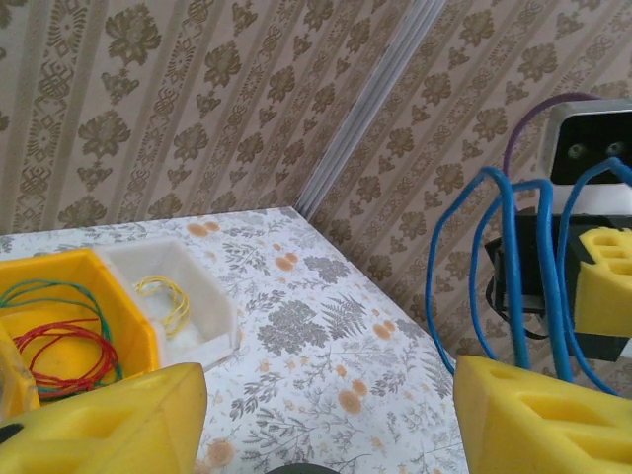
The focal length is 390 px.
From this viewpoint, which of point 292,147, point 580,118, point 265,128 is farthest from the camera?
point 292,147

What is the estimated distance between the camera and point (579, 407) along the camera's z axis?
0.226 feet

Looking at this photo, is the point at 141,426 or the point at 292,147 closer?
the point at 141,426

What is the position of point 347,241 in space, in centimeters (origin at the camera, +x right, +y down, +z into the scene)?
(7.2, 1.0, 100.5)

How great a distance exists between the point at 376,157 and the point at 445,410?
1.854 feet

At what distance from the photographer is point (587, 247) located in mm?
190

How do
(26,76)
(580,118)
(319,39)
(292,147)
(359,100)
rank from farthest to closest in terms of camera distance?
1. (359,100)
2. (292,147)
3. (319,39)
4. (26,76)
5. (580,118)

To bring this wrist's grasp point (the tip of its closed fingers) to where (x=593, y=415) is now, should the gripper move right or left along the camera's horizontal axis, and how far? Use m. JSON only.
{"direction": "right", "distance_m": 0.046}

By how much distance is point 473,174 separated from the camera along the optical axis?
2.666 feet

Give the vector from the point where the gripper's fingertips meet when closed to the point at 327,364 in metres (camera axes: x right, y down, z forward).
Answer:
(0.011, 0.170, 0.524)

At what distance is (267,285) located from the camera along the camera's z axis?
700 mm

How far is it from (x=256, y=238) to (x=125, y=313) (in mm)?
409

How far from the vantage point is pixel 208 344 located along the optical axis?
18.67 inches

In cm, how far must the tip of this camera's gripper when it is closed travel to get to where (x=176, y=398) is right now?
3.5

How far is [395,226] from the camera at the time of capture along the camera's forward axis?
925mm

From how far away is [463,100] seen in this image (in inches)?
31.72

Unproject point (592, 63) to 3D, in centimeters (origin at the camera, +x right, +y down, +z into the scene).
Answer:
(48.8, -31.1, 68.1)

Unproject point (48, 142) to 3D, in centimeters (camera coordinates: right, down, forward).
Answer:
(-32.9, -11.5, 46.2)

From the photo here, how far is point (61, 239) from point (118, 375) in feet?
0.78

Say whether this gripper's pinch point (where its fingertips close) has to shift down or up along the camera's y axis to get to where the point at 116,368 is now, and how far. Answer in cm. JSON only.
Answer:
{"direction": "down", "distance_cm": 11.2}

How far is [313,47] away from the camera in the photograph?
680 mm

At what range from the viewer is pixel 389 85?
881 mm

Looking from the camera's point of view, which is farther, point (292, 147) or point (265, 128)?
point (292, 147)

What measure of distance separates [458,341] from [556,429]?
2.896 ft

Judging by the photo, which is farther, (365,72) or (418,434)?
(365,72)

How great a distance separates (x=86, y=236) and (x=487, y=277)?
2.476 ft

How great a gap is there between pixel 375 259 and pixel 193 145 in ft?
1.72
